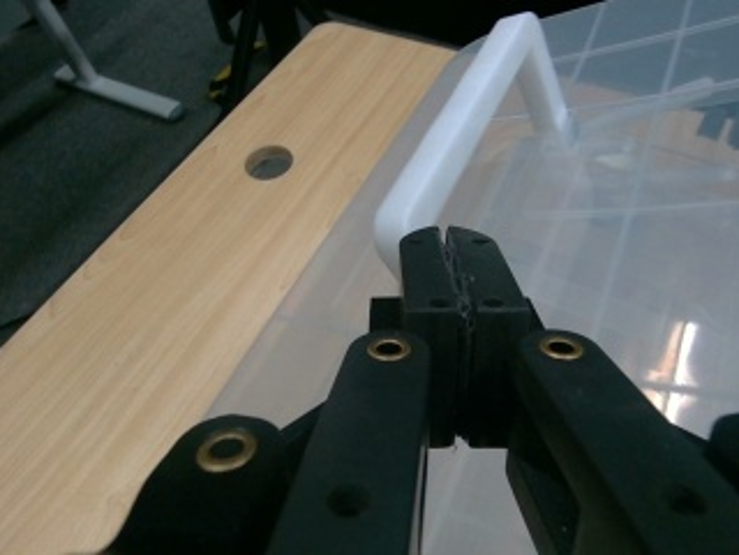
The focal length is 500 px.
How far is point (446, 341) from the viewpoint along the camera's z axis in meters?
0.085

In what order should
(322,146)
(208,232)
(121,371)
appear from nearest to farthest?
(121,371) < (208,232) < (322,146)

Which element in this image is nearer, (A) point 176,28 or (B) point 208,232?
(B) point 208,232

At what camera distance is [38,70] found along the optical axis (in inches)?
71.13

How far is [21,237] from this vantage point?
4.612ft

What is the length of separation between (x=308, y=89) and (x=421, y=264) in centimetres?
53.5

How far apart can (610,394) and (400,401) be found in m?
0.028

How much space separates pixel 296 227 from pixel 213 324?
116mm

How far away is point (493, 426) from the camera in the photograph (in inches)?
3.40

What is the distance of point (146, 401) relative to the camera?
396 mm

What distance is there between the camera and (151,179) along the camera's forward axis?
1.481 metres

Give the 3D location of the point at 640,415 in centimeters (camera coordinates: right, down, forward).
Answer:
(3.4, 1.7, 6.0)

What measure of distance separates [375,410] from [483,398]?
1.19 inches

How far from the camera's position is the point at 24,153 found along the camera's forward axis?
1.585 metres

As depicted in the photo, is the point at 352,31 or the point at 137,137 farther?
the point at 137,137

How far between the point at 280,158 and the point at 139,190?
1.086 metres

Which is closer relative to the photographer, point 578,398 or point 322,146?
point 578,398

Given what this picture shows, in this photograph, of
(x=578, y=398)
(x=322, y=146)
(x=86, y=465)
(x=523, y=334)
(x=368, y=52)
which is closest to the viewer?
(x=578, y=398)

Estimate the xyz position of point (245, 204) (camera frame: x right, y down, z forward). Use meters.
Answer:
(-0.119, -0.071, 0.496)

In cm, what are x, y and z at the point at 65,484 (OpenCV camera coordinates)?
(-21.3, 14.6, 36.8)

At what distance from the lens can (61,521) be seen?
0.355m

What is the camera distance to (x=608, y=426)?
0.058 m

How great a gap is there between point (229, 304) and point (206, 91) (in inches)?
57.11
